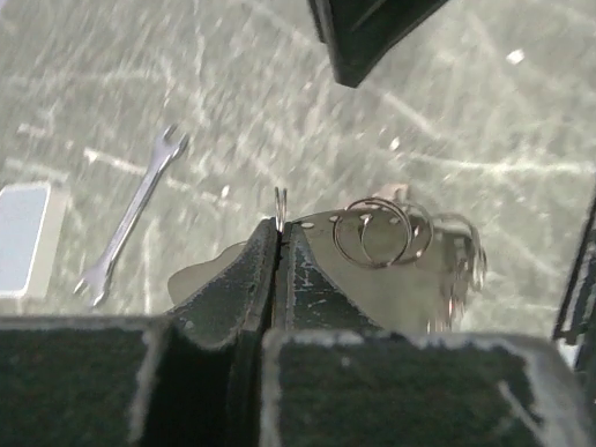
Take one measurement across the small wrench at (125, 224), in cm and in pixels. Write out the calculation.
Actual size ≈ 14.4 cm
Edge pixels: (91, 290), (170, 142)
Size in pixels = √((170 − 91)² + (290 − 142)²) = 168 px
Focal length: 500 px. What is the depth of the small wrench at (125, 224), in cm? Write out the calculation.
Distance = focal length × actual size / size in pixels = 500 × 14.4 / 168 = 42.9 cm
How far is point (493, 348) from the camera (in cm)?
3.3
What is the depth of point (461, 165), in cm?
34.4
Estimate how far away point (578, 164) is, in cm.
31.6
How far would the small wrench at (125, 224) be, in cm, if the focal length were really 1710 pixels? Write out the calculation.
Distance = focal length × actual size / size in pixels = 1710 × 14.4 / 168 = 146.6 cm
